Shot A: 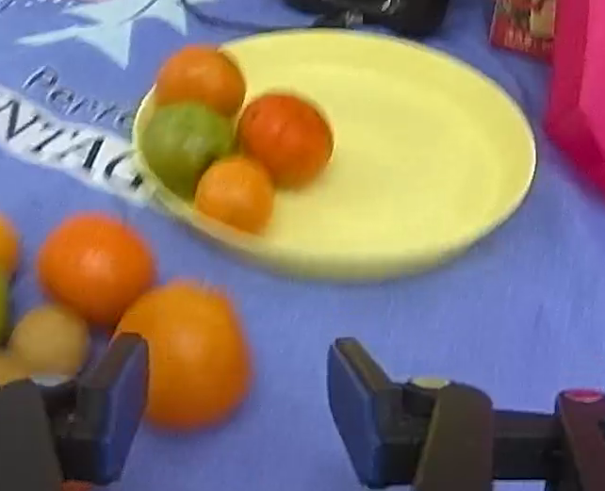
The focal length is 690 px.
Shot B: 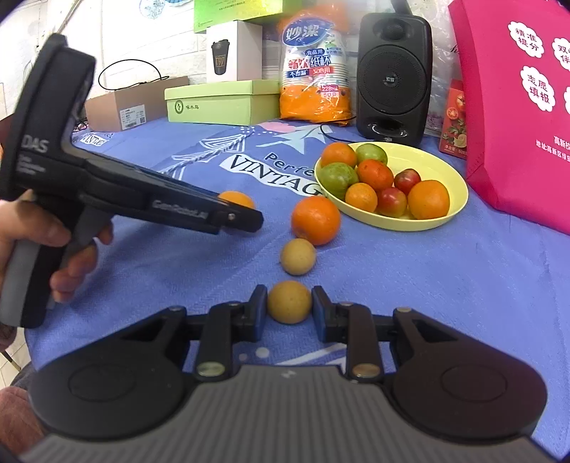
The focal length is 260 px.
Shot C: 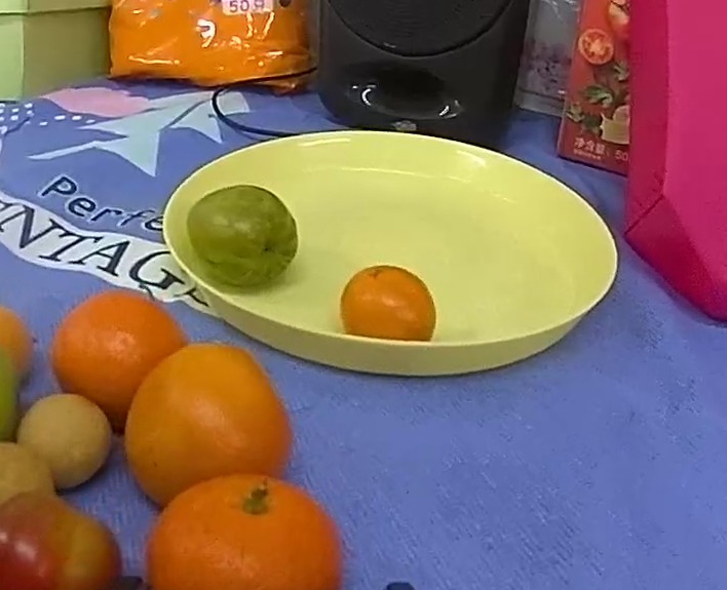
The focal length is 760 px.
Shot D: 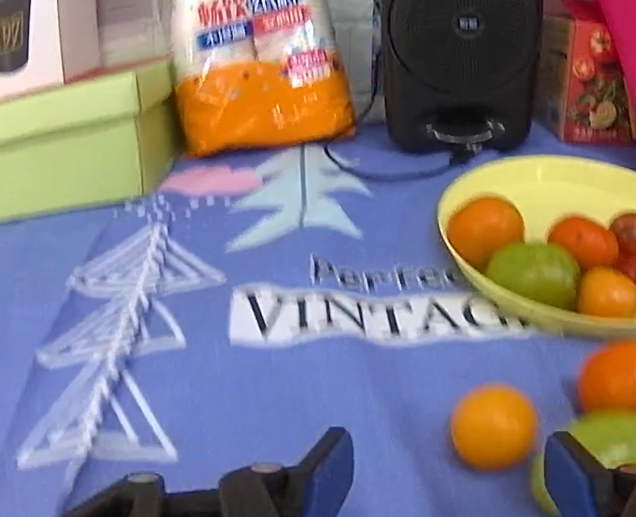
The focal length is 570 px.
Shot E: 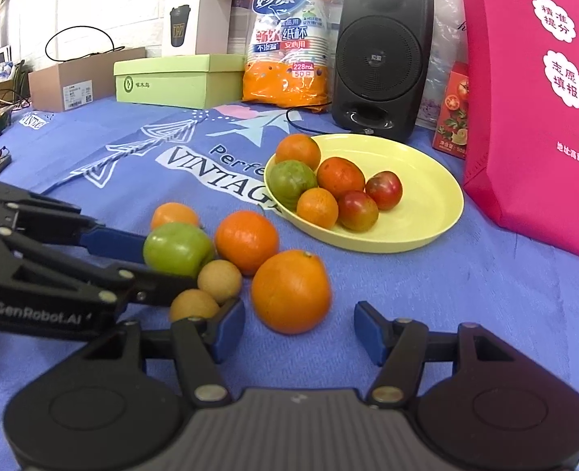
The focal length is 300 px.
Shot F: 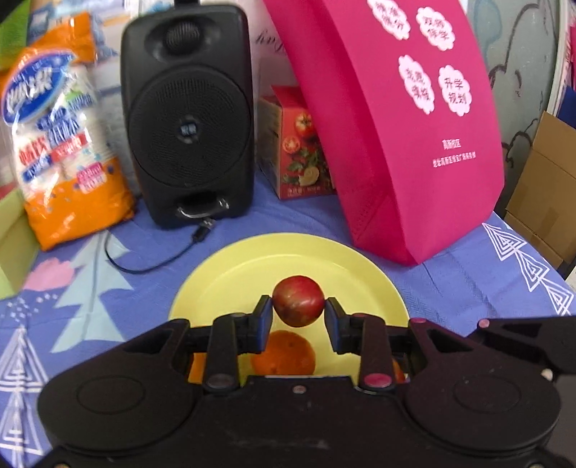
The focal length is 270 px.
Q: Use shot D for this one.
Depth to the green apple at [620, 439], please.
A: 6.3 in.
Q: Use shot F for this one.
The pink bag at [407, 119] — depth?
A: Maybe 8.8 in.
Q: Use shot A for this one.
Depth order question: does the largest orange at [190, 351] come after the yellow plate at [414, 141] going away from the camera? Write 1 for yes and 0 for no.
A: 0
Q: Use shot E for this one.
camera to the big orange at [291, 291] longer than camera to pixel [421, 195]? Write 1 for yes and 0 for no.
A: 0
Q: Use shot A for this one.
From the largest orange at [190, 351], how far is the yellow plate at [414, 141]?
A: Around 7.4 in, point to point.
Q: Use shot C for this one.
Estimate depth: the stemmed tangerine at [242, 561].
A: It's about 5.5 in away.
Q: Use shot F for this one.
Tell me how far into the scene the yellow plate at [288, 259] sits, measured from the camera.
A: I'd say 9.8 in.
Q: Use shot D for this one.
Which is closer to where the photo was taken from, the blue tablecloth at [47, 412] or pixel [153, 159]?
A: That's the blue tablecloth at [47, 412].
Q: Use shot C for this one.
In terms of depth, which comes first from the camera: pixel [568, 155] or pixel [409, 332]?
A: Pixel [409, 332], it seems.
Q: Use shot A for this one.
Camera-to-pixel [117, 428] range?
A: Pixel [117, 428] sits about 3.9 in away.
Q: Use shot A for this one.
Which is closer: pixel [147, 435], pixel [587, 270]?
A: Pixel [147, 435], I think.
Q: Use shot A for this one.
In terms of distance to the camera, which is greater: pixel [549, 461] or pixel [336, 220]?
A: Pixel [336, 220] is further away.
